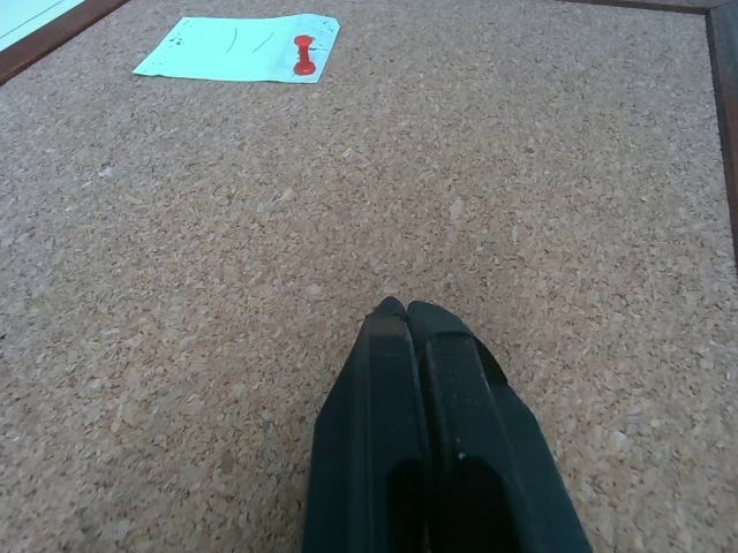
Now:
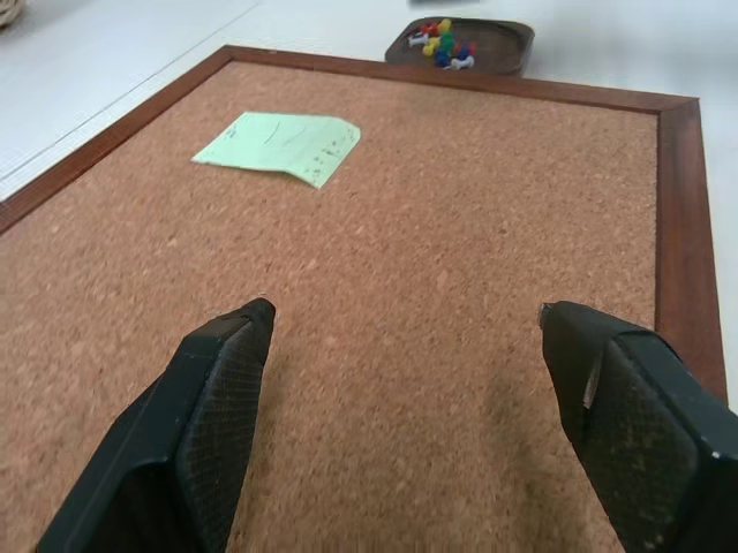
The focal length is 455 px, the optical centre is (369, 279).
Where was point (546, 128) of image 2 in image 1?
[570, 32]
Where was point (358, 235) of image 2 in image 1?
[345, 158]
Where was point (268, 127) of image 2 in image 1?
[229, 35]
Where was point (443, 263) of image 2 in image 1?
[456, 189]
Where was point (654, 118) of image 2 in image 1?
[701, 17]
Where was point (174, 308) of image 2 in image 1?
[106, 253]
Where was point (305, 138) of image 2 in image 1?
[275, 46]
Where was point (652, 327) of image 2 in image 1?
[732, 262]
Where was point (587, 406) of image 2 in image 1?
on the gripper
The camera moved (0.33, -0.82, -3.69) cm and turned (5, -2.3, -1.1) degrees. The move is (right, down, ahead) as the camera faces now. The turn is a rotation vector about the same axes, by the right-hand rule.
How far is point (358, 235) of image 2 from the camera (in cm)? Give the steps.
In image 1: (345, 158)
Lens distortion: small
Corrected for the turn = (345, 158) rotated by (-5, 2.3, 1.1) degrees = (365, 200)
Disparity in y = 200 − 235 = -35 px
Pixels from centre = 200 − 279 = -79 px
Depth = (focal length × move down − pixels from centre × move ahead) ÷ disparity = (455 × (-0.82) − (-79) × (-3.69)) ÷ (-35) = (-373.1 − 291.51) ÷ (-35) = -664.61 ÷ (-35) = 19.0 cm
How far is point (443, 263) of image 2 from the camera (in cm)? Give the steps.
In image 1: (456, 189)
Lens distortion: small
Corrected for the turn = (456, 189) rotated by (-5, 2.3, 1.1) degrees = (475, 231)
Disparity in x = 475 − 443 = 32 px
Pixels from centre = 475 − 369 = 106 px
Depth = (focal length × move right − pixels from centre × move ahead) ÷ disparity = (455 × 0.33 − 106 × (-3.69)) ÷ 32 = (150.15 − (-391.14)) ÷ 32 = 541.29 ÷ 32 = 16.9 cm
